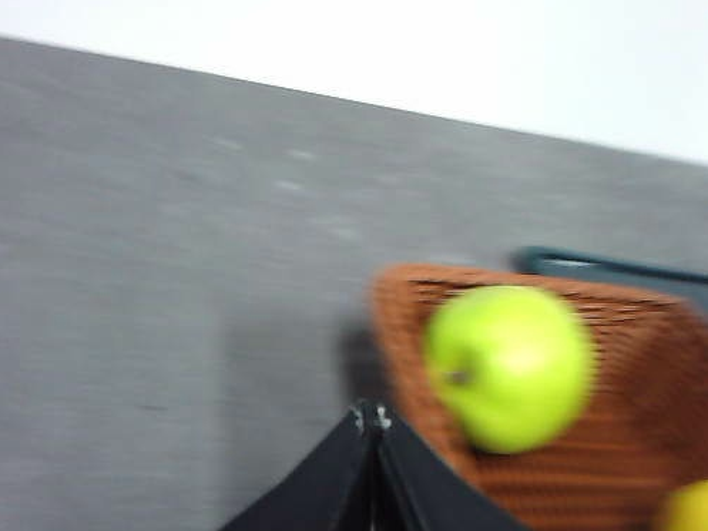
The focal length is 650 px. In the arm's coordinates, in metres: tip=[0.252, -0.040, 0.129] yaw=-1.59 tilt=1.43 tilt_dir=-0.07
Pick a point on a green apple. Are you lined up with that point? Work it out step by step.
Green apple: pixel (509, 349)
Spot straight below the gripper: below the image
Error right in the image ~ 0.068 m
Error up in the image ~ 0.109 m
Image right, in the arm's axes = (cos(yaw), sin(yaw)) = (cos(-1.59), sin(-1.59)) = (-0.019, -1.000)
Image up, in the arm's axes = (-sin(yaw), cos(yaw)) = (1.000, -0.019)
Move = error right * image right + error up * image up = 0.068 * (-0.019, -1.000) + 0.109 * (1.000, -0.019) = (0.108, -0.070) m
Goal = tip + move = (0.252, -0.040) + (0.108, -0.070) = (0.360, -0.110) m
Length of the move = sqrt(0.108**2 + (-0.070)**2) = 0.129 m
Lined up (within 0.02 m)? 0.129 >= 0.02, so no
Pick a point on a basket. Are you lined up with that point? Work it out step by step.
Basket: pixel (683, 412)
Spot straight below the gripper: below the image
Error right in the image ~ 0.188 m
Error up in the image ~ 0.158 m
Image right, in the arm's axes = (cos(yaw), sin(yaw)) = (cos(-1.59), sin(-1.59)) = (-0.019, -1.000)
Image up, in the arm's axes = (-sin(yaw), cos(yaw)) = (1.000, -0.019)
Move = error right * image right + error up * image up = 0.188 * (-0.019, -1.000) + 0.158 * (1.000, -0.019) = (0.154, -0.191) m
Goal = tip + move = (0.252, -0.040) + (0.154, -0.191) = (0.406, -0.231) m
Length of the move = sqrt(0.154**2 + (-0.191)**2) = 0.245 m
Lined up (within 0.02 m)? 0.245 >= 0.02, so no
